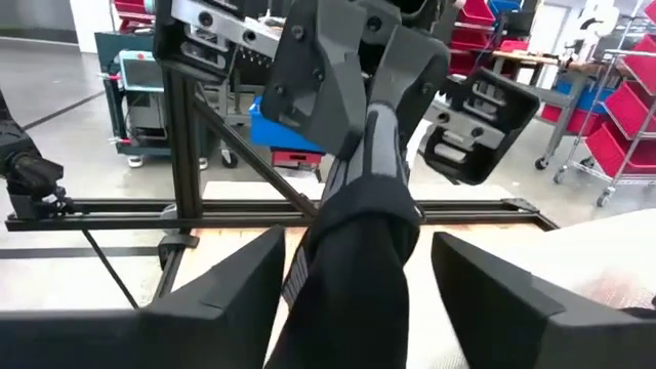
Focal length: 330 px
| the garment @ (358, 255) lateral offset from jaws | 3 millimeters left. |
